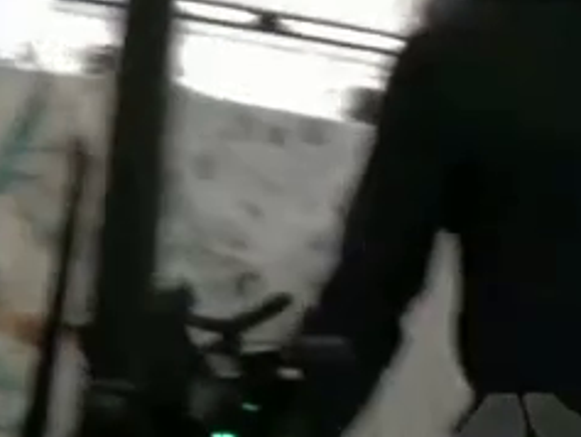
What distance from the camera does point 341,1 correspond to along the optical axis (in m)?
3.18

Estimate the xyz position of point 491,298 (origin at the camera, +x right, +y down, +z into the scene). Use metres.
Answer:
(0.176, 0.069, 0.678)

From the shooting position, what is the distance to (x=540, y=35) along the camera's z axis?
67.2cm

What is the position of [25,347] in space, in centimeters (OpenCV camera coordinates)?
(-77.4, 39.3, 255.5)

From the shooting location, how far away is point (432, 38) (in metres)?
0.71

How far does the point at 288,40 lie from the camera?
3.18m

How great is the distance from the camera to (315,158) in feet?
9.55

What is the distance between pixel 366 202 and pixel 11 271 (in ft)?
6.82

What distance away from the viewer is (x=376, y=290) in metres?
0.67

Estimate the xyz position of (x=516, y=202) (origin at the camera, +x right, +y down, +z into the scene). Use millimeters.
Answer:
(192, -14, 660)

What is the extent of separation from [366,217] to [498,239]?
117mm

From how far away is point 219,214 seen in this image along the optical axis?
111.10 inches

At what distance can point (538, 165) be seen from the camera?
647 mm

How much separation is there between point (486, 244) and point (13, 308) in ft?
7.00

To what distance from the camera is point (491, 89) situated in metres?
0.67

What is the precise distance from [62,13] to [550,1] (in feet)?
8.03
